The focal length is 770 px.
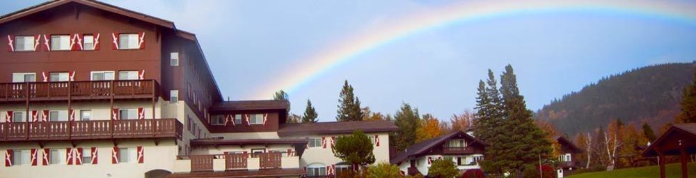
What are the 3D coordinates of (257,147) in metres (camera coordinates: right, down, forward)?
(-6.17, 4.01, 52.62)

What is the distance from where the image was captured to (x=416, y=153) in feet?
236

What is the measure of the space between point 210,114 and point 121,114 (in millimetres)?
19808

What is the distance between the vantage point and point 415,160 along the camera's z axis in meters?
76.8

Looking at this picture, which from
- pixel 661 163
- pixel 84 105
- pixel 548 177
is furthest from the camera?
pixel 548 177

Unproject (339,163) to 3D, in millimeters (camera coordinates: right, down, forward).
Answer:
(-667, 6210, 64062)

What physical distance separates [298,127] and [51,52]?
25.5m

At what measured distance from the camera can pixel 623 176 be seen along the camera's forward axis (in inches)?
2023

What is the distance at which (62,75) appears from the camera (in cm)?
4603

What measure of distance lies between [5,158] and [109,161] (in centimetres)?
587

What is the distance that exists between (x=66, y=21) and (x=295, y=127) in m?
25.0

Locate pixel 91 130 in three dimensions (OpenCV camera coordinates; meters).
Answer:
(-14.64, 2.38, 43.84)

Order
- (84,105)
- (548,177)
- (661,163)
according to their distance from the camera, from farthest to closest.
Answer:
1. (548,177)
2. (84,105)
3. (661,163)

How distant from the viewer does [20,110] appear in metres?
45.4

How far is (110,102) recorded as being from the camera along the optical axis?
45.2 m

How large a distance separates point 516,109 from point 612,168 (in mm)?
12229

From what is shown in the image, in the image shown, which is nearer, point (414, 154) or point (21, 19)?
point (21, 19)

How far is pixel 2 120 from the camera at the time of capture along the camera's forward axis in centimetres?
4522

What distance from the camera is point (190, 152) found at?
51.0 m

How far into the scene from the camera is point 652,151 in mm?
37750

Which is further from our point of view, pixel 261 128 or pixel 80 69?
pixel 261 128

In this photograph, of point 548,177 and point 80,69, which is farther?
point 548,177

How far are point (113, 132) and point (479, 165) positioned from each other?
134 ft
